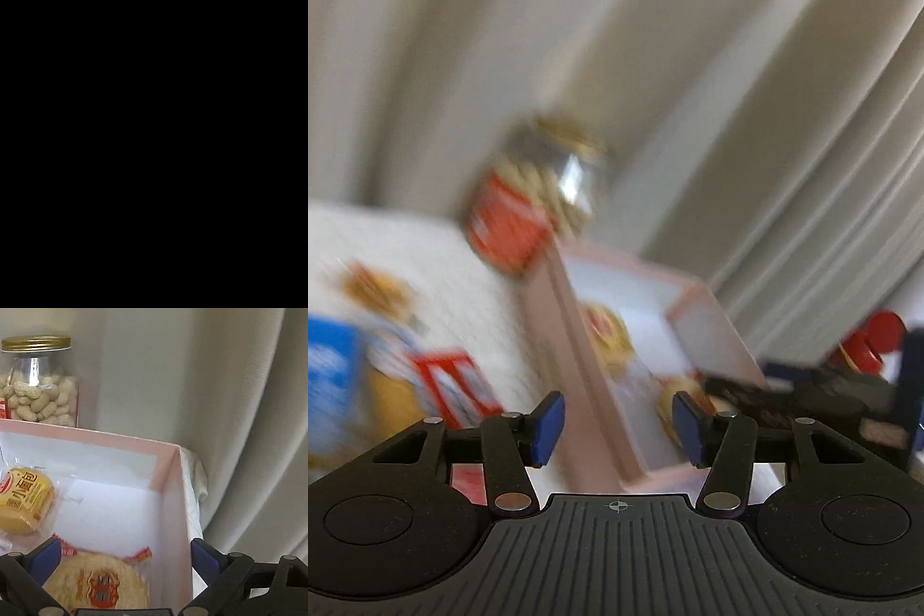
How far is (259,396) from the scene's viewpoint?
0.841ft

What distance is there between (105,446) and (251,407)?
0.565 ft

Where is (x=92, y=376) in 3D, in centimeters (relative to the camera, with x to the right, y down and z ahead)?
(-8.0, -11.5, 30.9)

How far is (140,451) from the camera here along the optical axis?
0.26m

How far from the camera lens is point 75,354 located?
28.7 centimetres

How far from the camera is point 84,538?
0.22 meters

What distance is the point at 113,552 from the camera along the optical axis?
21.3 cm

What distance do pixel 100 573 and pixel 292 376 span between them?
0.28m

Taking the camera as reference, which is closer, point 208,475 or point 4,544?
point 4,544

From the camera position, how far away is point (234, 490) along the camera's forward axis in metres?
0.37

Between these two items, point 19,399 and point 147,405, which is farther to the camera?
point 147,405

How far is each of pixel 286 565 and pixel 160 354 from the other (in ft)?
0.96

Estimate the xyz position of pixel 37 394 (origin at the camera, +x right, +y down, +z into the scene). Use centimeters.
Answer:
(-13.1, -7.9, 25.2)

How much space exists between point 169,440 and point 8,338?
0.929 ft

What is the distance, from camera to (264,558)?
0.45 m

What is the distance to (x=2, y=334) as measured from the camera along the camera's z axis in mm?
262

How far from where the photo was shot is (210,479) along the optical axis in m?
0.36

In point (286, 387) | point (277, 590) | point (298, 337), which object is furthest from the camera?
point (286, 387)

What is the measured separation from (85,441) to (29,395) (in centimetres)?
9.2

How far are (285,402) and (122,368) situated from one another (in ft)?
0.69

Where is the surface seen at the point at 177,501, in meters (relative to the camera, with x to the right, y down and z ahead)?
(0.021, 0.034, 0.211)

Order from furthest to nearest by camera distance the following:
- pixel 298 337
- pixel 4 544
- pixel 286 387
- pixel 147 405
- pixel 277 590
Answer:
pixel 147 405 > pixel 286 387 > pixel 298 337 > pixel 4 544 > pixel 277 590
